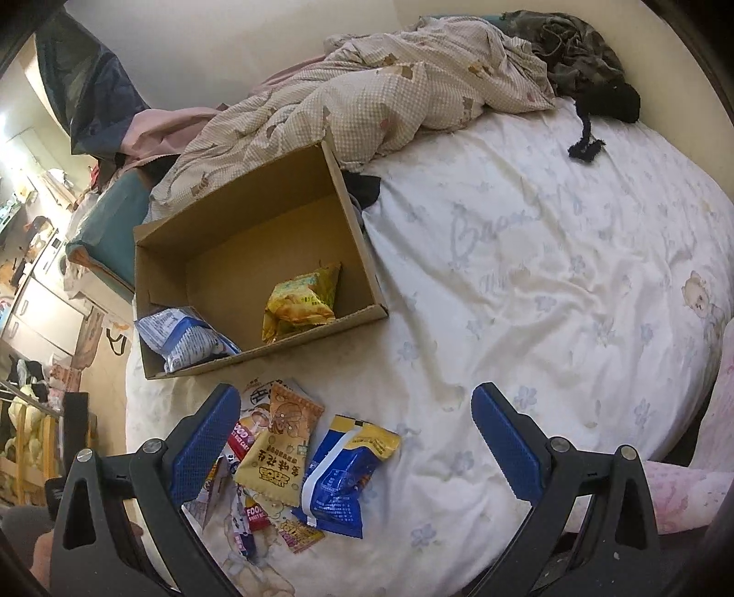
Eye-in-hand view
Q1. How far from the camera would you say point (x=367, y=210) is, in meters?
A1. Roughly 0.397 meters.

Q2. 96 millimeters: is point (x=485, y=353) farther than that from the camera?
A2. yes

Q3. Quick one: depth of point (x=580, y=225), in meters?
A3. Approximately 0.253 meters.

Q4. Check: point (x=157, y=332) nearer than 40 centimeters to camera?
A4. yes

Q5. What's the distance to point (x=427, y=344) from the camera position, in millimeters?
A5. Its depth is about 263 millimeters.

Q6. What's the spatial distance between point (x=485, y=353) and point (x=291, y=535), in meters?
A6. ~0.245 meters

